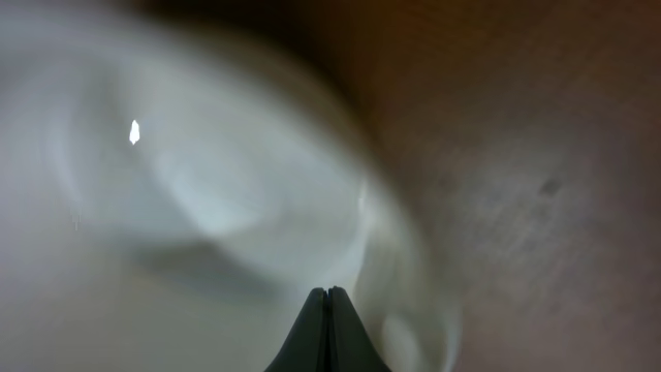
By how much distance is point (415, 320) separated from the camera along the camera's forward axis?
0.433 feet

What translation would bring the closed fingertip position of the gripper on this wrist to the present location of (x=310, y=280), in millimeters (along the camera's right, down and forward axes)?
(-7, 0, 25)

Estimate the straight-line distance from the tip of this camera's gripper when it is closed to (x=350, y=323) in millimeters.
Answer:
25

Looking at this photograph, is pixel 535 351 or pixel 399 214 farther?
pixel 535 351

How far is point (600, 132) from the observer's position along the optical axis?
8.1cm

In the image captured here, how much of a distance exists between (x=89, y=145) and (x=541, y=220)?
133 mm

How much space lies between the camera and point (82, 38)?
0.079 metres

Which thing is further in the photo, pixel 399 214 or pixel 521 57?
pixel 399 214

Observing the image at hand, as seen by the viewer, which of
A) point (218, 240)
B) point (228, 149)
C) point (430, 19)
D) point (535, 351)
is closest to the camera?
point (430, 19)

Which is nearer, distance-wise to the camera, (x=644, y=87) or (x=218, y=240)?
(x=644, y=87)

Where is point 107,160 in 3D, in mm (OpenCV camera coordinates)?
(-66, -8, 98)

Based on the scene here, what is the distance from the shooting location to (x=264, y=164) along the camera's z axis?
0.309 feet

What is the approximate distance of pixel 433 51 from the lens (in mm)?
74

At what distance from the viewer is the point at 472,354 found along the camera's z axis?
14.3 centimetres

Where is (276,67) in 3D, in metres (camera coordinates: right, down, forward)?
(-0.013, -0.028, 0.080)

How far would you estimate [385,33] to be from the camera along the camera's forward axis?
7.3 cm

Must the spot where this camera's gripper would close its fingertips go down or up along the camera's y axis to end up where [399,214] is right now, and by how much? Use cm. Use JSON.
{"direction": "up", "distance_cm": 2.5}

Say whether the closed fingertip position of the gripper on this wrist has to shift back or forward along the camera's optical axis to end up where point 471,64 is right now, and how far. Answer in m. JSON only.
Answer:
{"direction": "back", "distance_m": 0.020}

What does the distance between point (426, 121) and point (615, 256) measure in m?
0.077

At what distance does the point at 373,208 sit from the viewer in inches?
3.98

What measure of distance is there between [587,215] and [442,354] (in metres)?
0.085

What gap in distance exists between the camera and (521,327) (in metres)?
0.128

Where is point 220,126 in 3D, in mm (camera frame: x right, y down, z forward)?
(-29, -16, 89)

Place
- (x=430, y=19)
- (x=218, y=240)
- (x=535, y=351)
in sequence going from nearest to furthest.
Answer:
(x=430, y=19) < (x=218, y=240) < (x=535, y=351)

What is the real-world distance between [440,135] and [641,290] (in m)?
0.091

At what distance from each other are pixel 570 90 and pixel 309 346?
79 millimetres

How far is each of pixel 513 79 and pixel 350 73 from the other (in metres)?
0.037
